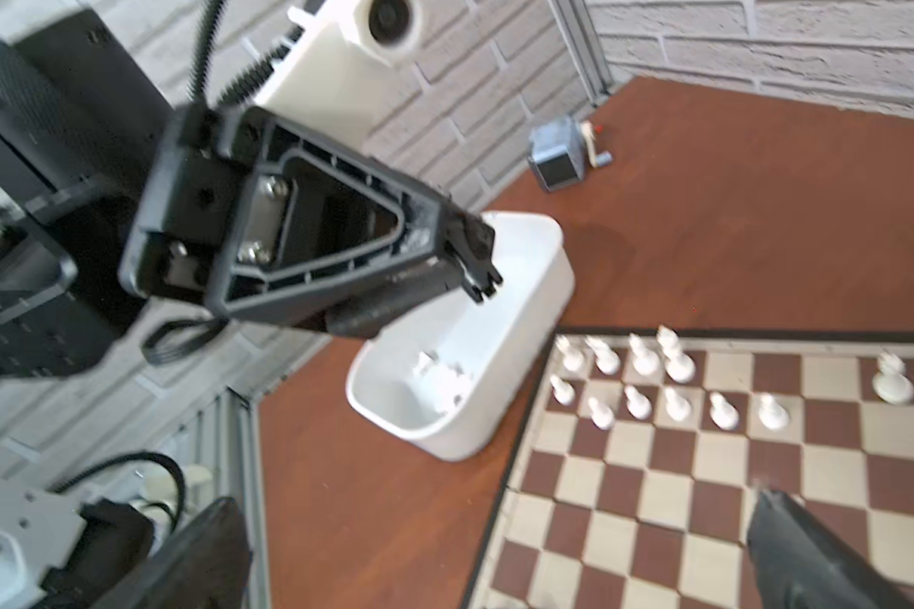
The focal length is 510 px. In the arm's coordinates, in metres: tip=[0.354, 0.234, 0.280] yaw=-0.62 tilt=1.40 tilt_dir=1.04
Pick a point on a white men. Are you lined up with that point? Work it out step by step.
White men: at (675, 406)
Spot straight below the gripper: below the picture
Offset right in the picture ≈ 0.010 m
Offset up in the picture ≈ 0.173 m
Picture right, in the arm's axes = (cos(yaw), sin(yaw)) = (cos(-0.62), sin(-0.62)) = (0.814, -0.581)
Picture up, in the arm's axes = (-sin(yaw), cos(yaw)) = (0.581, 0.814)
Move = offset right * picture right + offset up * picture up = 0.010 * (0.814, -0.581) + 0.173 * (0.581, 0.814) = (0.109, 0.135) m
New position = tip + move = (0.354, 0.234) + (0.109, 0.135) = (0.463, 0.369) m
Distance to move = sqrt(0.109^2 + 0.135^2) = 0.174 m
Lined up (within 0.02 m)? 0.174 >= 0.02, so no
